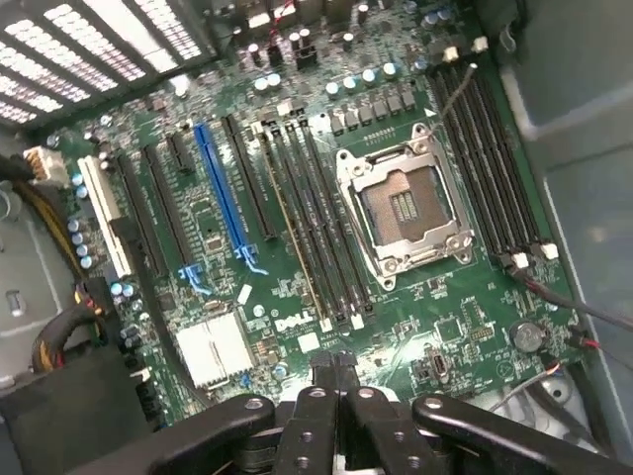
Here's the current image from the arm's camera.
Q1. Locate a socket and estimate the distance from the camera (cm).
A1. x=406, y=203, 27.3 cm

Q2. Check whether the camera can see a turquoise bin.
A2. no

